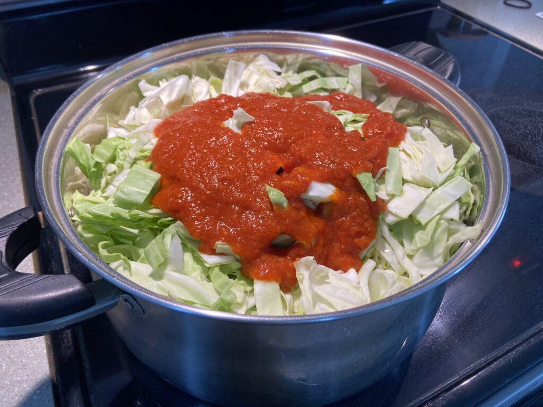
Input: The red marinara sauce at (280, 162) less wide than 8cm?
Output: No.
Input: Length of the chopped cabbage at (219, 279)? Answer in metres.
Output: 0.265m.
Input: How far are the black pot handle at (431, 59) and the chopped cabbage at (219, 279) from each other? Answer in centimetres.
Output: 24.8cm.
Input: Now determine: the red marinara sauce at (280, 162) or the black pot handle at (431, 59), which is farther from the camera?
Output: The black pot handle.
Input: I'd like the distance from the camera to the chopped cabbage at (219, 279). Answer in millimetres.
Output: 410mm.
